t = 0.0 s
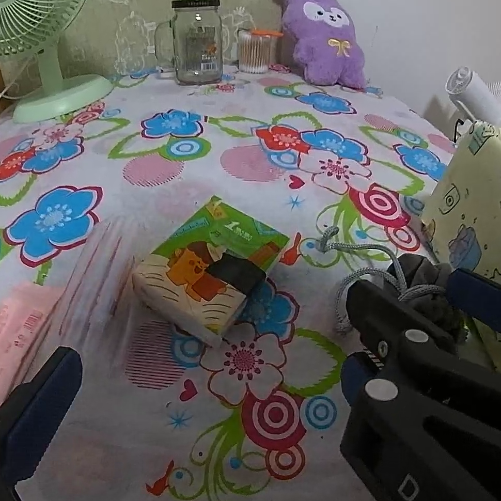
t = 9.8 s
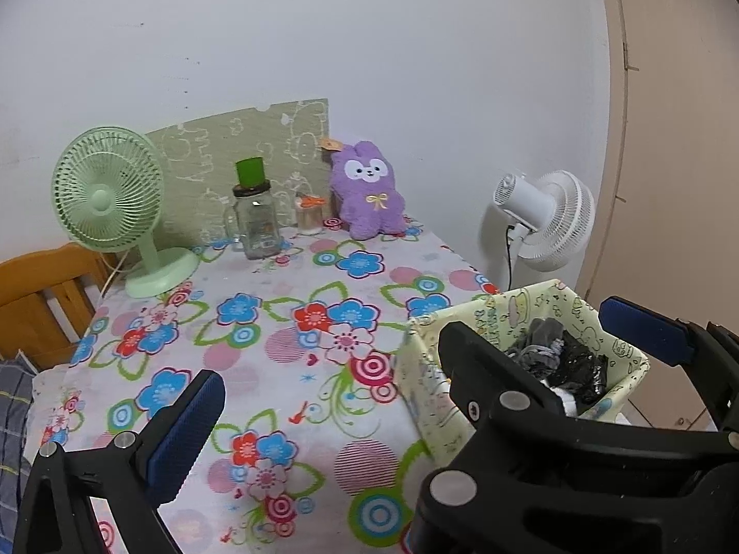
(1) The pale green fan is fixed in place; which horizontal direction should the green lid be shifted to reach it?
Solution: left
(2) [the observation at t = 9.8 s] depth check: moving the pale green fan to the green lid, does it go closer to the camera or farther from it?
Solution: farther
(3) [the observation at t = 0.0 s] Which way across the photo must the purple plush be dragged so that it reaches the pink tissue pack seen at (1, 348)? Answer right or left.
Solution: left
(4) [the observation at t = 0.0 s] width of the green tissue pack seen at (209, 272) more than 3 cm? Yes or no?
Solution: yes
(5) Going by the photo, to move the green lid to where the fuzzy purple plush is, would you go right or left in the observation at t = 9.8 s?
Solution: right
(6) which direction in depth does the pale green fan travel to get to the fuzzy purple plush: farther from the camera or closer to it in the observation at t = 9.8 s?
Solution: farther
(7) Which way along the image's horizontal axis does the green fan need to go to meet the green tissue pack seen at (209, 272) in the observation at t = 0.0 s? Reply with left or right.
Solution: right
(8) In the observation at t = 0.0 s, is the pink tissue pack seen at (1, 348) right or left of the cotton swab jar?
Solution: left
